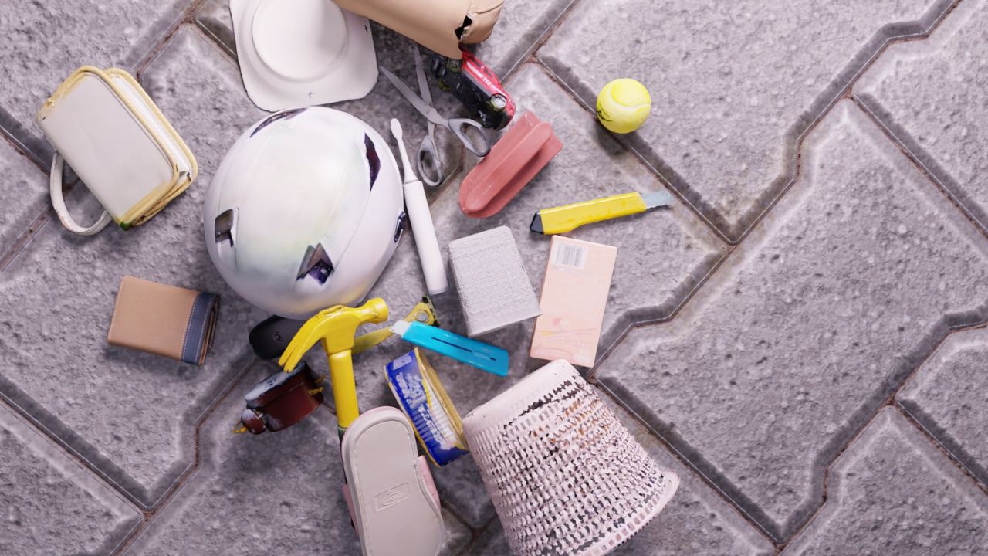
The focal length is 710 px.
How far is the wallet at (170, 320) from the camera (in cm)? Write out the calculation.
Edges: (113, 310), (214, 335)
Actual size across the line of sight ≈ 12.7 cm
Apparent size = √((214 - 113)² + (335 - 310)²) = 104 px
Distance = focal length × actual size / apparent size = 710 × 12.7 / 104 = 86.7 cm
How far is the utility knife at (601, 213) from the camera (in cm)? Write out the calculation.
Edges: (530, 225), (673, 197)
Actual size across the line of sight ≈ 18.6 cm
Apparent size = √((673 - 530)² + (225 - 197)²) = 146 px
Distance = focal length × actual size / apparent size = 710 × 18.6 / 146 = 90.5 cm
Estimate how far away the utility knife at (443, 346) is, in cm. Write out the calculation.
Edges: (394, 324), (509, 365)
Actual size across the line of sight ≈ 15.3 cm
Apparent size = √((509 - 394)² + (365 - 324)²) = 122 px
Distance = focal length × actual size / apparent size = 710 × 15.3 / 122 = 89.0 cm
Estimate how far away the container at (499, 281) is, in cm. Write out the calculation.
Edges: (475, 233), (503, 327)
Actual size across the line of sight ≈ 11.8 cm
Apparent size = √((503 - 475)² + (327 - 233)²) = 98 px
Distance = focal length × actual size / apparent size = 710 × 11.8 / 98 = 85.5 cm
